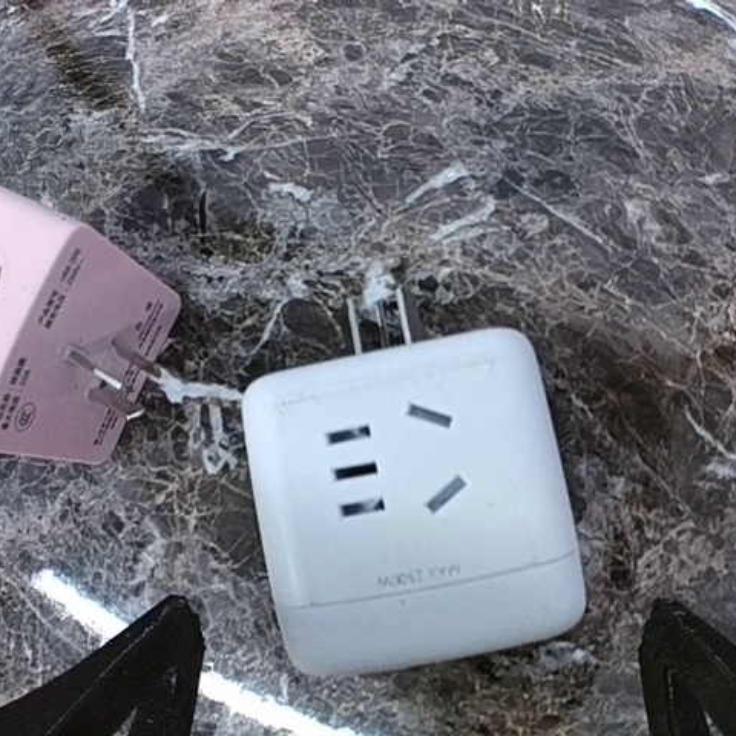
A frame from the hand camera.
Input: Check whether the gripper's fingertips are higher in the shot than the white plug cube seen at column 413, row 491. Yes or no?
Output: No
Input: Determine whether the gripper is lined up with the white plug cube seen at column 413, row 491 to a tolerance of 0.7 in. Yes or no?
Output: No
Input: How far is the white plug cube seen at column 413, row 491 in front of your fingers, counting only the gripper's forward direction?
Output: 0.3 in
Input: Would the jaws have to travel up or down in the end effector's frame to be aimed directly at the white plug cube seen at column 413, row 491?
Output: Up
